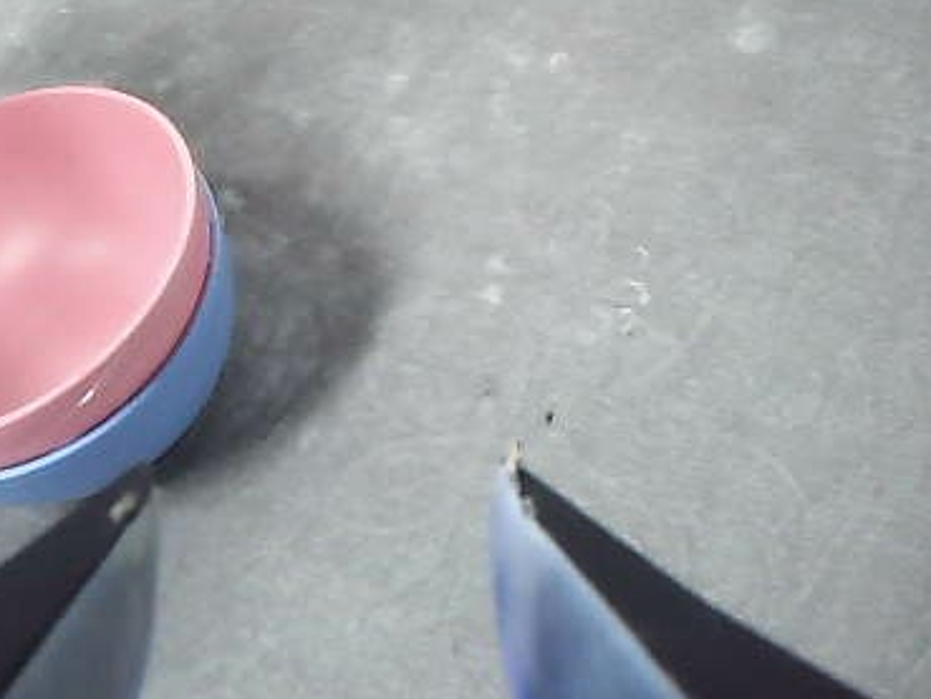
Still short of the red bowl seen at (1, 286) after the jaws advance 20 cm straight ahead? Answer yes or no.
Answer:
Yes.
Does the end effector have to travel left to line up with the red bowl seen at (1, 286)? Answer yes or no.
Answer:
Yes.
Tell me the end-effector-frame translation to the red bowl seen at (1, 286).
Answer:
Left 12.9 cm, down 9.7 cm and forward 30.5 cm.
